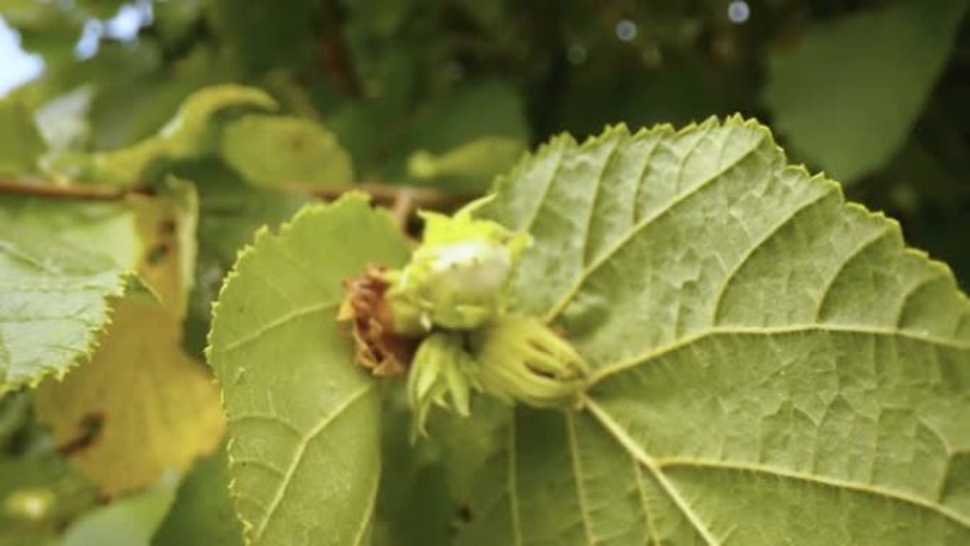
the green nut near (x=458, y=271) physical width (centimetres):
2.0
